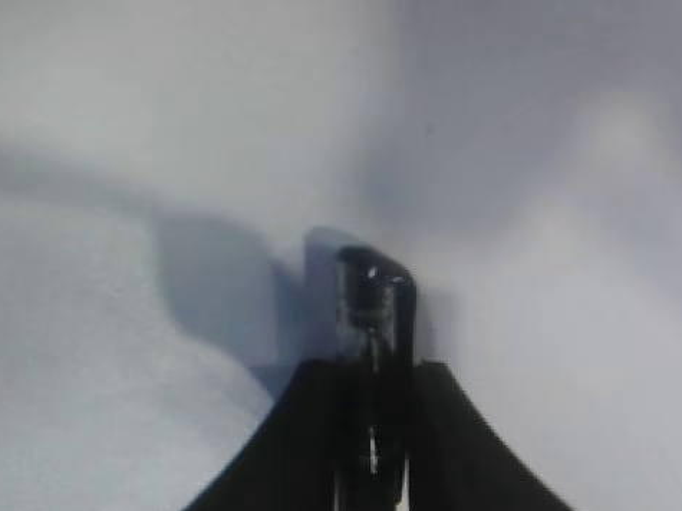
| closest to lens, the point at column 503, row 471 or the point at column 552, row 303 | the point at column 503, row 471 |
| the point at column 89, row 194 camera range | 10.0 cm |
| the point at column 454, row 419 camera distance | 9.7 cm |
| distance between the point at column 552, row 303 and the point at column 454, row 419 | 3.1 cm |
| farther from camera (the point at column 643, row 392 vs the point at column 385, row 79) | the point at column 643, row 392 |
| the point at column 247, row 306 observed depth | 11.0 cm |
